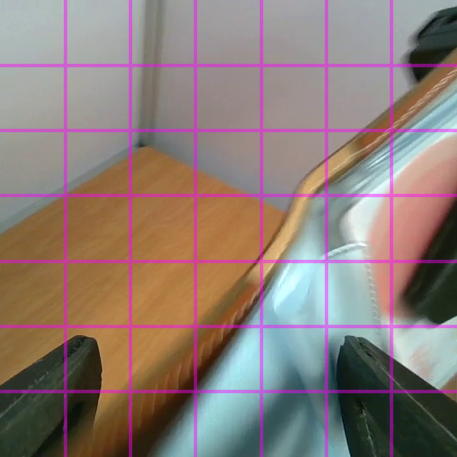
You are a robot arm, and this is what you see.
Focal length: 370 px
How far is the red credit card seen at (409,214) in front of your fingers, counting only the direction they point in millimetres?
16
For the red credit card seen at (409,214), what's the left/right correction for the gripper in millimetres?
48 to the right
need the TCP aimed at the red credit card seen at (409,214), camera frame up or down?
up
